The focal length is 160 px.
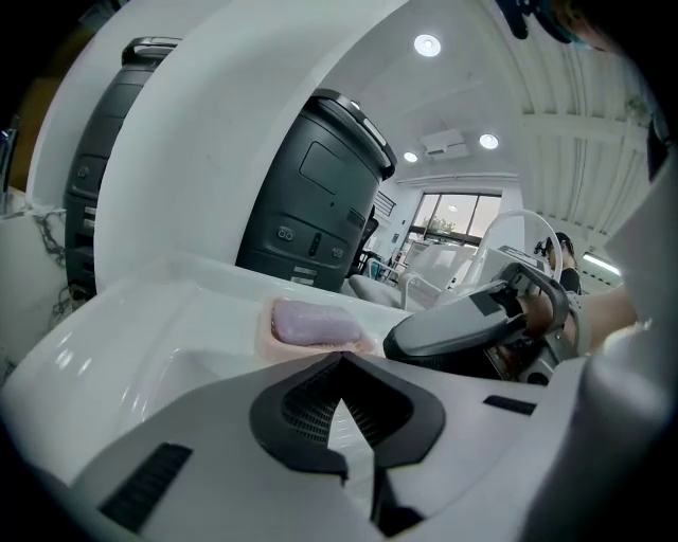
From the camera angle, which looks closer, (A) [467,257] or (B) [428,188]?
(A) [467,257]

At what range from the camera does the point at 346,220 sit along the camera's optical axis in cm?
61.1

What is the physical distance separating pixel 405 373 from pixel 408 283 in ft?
2.08

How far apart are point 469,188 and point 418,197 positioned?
2.16 meters

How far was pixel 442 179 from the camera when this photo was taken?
4.80m

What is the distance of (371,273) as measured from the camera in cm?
125.0

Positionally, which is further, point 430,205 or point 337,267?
point 430,205

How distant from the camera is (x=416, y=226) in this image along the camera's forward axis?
235.38 inches

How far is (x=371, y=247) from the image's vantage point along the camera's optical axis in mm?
6778

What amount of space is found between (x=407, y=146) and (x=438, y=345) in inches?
268.43

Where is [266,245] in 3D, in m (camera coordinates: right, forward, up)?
(-0.221, 0.463, 0.083)

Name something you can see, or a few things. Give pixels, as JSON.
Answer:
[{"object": "soap", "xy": [310, 321]}]

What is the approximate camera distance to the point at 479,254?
10.39 inches

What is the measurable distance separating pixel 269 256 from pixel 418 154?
673.4cm

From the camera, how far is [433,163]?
15.585ft

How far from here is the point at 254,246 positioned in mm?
444

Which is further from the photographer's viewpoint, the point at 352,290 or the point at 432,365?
the point at 352,290

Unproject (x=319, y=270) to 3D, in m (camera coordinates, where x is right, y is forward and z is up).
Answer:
(-0.075, 0.618, 0.006)
